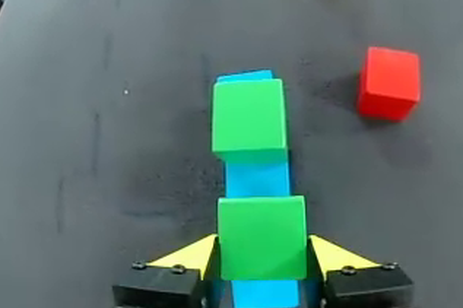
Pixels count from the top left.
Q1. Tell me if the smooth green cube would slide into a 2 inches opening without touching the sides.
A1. Yes

